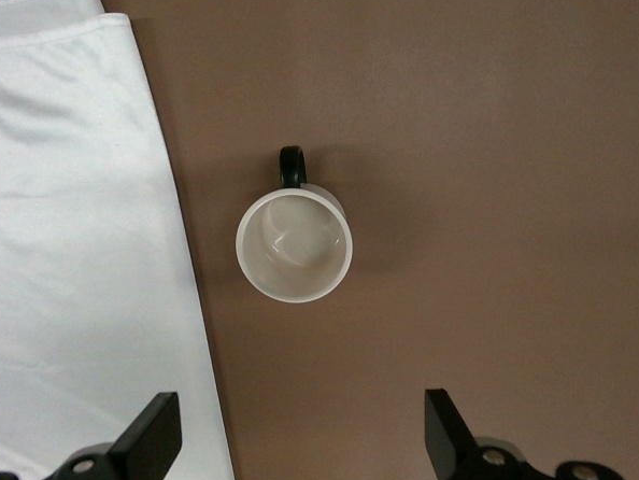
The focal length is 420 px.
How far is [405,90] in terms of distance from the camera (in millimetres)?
383

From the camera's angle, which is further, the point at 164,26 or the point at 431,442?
the point at 164,26

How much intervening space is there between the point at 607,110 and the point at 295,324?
0.367 m

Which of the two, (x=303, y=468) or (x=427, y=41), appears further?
(x=303, y=468)

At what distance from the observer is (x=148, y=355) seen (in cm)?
46.4

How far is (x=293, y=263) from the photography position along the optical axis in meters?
0.428

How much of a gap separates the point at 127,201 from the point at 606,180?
0.470m

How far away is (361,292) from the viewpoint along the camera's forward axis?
434 mm

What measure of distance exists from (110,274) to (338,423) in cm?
30.0

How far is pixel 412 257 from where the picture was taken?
0.421 meters

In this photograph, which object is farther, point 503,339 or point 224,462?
point 224,462

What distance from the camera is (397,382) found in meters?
0.457

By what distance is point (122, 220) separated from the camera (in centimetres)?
42.7

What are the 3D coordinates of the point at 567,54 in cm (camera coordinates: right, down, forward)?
(22.3, -16.7, 36.6)

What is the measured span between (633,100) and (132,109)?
46.5 centimetres

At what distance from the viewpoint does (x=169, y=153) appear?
411mm

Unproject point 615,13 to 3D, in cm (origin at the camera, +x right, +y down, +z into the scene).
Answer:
(25.9, -19.8, 35.6)

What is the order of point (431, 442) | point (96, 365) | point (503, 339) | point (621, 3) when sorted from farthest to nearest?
point (96, 365), point (503, 339), point (621, 3), point (431, 442)

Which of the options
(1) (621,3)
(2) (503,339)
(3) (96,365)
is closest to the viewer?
(1) (621,3)

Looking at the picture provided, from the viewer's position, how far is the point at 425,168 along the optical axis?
0.399 meters

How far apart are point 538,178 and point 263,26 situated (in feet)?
0.964

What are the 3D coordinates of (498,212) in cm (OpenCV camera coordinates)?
(17.6, -2.7, 40.4)

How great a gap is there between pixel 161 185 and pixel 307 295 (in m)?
0.188
